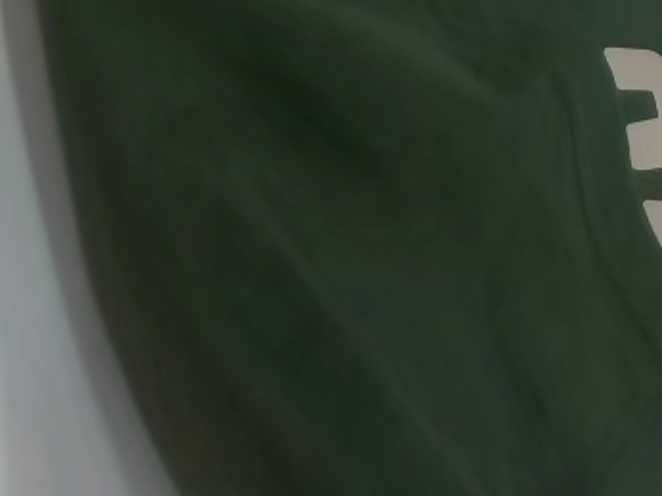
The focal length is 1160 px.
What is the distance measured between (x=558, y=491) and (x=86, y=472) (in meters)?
0.10

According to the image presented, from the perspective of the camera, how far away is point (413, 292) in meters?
0.23

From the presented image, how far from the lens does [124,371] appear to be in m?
0.19

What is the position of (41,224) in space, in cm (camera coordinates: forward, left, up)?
(18.5, 4.6, 0.4)

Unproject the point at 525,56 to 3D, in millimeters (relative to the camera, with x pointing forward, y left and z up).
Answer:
(269, -45, 45)

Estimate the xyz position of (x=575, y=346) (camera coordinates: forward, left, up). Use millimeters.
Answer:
(257, -54, -22)

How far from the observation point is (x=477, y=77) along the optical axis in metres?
0.25

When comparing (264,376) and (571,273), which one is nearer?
(264,376)

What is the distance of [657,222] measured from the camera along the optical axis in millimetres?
291

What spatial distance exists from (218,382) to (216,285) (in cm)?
1.6

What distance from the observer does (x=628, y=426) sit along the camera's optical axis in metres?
0.26

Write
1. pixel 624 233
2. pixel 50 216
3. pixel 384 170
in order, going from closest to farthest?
pixel 50 216 → pixel 384 170 → pixel 624 233

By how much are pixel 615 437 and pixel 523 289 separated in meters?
0.04

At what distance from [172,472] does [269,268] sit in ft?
0.12

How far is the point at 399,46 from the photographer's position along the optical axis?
237mm

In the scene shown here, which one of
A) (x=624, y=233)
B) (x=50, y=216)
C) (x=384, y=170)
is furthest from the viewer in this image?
(x=624, y=233)

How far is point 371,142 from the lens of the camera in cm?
22.5

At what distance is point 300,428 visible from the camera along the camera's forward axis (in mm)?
200

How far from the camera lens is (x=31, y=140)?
0.19 metres

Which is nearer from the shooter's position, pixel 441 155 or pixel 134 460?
pixel 134 460

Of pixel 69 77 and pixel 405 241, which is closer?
pixel 69 77

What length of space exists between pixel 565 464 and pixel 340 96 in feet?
0.30

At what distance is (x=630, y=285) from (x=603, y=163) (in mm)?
30
